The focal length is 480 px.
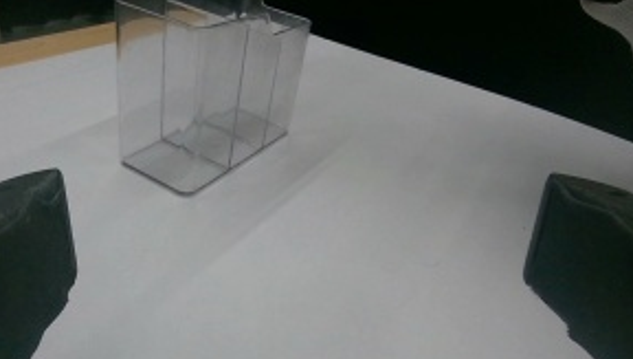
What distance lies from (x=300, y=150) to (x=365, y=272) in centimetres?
12.8

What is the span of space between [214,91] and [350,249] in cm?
11.8

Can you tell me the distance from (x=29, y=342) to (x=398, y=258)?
23.3 centimetres

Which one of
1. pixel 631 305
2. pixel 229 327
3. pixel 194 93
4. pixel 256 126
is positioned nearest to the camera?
pixel 631 305

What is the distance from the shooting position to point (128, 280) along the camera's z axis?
22.0 centimetres

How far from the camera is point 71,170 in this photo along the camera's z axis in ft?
0.929

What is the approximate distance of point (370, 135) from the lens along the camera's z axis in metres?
0.410

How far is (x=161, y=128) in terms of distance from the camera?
273 millimetres

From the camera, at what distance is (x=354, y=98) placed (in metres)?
0.472

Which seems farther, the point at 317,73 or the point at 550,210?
the point at 317,73

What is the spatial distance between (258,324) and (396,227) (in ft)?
0.404

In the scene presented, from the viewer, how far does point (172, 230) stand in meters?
0.258

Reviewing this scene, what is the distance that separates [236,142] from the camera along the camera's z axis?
1.014 feet

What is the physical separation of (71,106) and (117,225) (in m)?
0.148

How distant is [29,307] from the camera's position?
0.066 meters

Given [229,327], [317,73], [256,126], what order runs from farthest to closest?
[317,73], [256,126], [229,327]

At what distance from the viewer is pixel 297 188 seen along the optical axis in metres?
0.319

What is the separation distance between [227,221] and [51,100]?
0.621 feet

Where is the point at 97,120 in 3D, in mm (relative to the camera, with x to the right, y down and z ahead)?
(-161, -44, 340)

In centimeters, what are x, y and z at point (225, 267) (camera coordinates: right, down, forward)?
(-4.8, 4.6, 24.3)

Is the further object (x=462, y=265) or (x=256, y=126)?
(x=256, y=126)

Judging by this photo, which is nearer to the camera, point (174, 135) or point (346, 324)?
point (346, 324)

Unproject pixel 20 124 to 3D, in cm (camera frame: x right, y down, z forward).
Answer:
(-20.6, -3.9, 31.5)
